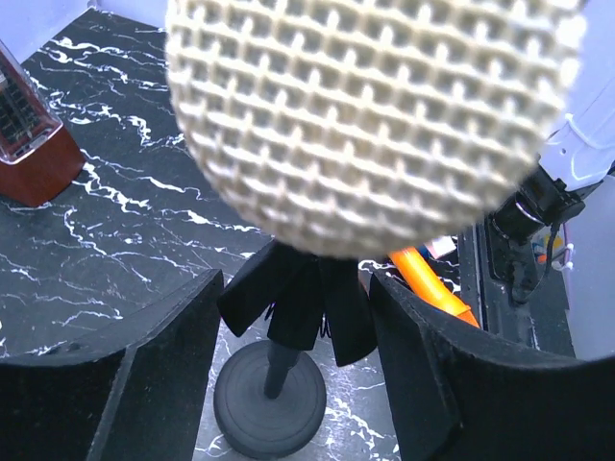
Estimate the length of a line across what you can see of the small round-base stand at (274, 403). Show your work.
True span ≈ 11.0 cm
Edges: (216, 384), (322, 420)
Span in the image = √((322 - 216)² + (420 - 384)²) = 112 px
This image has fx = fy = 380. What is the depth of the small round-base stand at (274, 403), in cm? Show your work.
Distance = focal length · true span / span in the image = 380 · 11.0 / 112 = 37.3 cm
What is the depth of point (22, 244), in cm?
41.2
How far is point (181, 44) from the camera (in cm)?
7.2
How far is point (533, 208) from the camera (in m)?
0.497
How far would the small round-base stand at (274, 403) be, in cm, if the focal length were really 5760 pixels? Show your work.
Distance = focal length · true span / span in the image = 5760 · 11.0 / 112 = 565.7 cm
